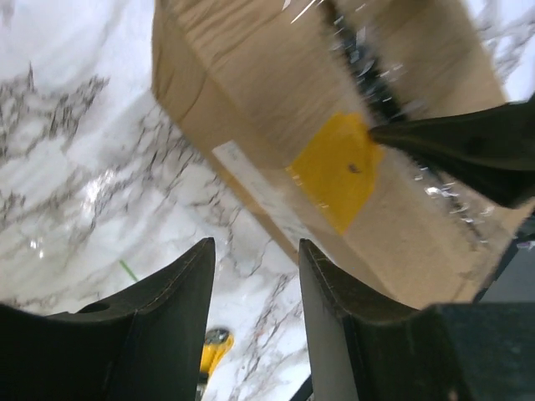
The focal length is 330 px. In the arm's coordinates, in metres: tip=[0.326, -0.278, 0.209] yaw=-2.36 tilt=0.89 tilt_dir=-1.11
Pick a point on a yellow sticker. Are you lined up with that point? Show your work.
Yellow sticker: at (335, 170)
Where the gripper would land if lowered vertically: (195, 215)
Offset right in the picture ≈ 0.050 m
Offset up in the picture ≈ 0.035 m
Picture right, in the arm's axes = (cos(yaw), sin(yaw)) = (cos(-2.36), sin(-2.36)) = (-0.710, -0.704)
Picture up, in the arm's axes = (-sin(yaw), cos(yaw)) = (0.704, -0.710)
Move = offset right × picture right + offset up × picture up = 0.050 × (-0.710, -0.704) + 0.035 × (0.704, -0.710) = (-0.011, -0.060) m
Target = tip + move = (0.326, -0.278) + (-0.011, -0.060) = (0.315, -0.338) m
Distance to move = √((-0.011)² + (-0.060)²) = 0.061 m
Lined up (within 0.02 m)? 0.061 ≥ 0.02, so no
